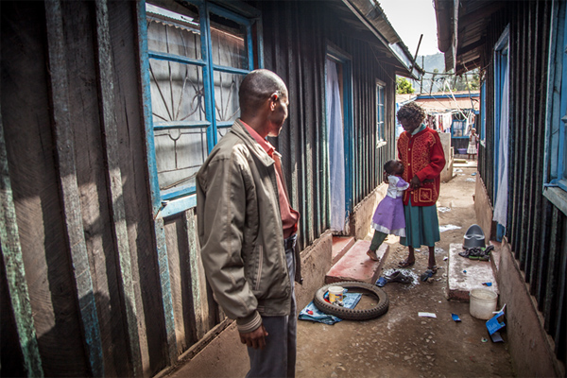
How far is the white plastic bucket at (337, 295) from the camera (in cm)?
439.8
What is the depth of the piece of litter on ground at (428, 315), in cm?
417.4
